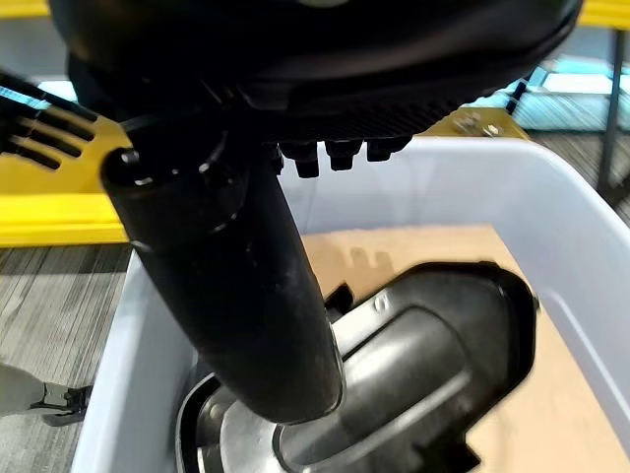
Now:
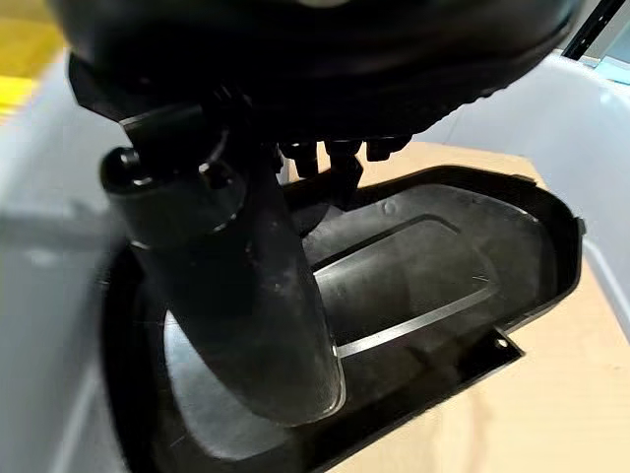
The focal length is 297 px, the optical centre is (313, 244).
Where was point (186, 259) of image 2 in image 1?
on the gripper
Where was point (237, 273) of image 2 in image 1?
on the gripper
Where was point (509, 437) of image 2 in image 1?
out of view
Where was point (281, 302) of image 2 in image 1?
on the gripper
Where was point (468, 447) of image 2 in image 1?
out of view
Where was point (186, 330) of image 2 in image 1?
on the gripper
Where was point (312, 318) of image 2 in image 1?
on the gripper
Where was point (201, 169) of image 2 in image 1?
on the gripper
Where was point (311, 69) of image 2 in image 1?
on the gripper
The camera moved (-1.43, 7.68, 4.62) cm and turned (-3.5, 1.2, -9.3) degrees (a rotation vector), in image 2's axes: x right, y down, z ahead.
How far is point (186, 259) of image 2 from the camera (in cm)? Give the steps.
Match in image 1: it moves with the camera, so can't triangulate
Depth by eye: about 5.7 cm
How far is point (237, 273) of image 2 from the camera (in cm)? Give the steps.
Match in image 1: it moves with the camera, so can't triangulate
Depth by eye: about 6.1 cm
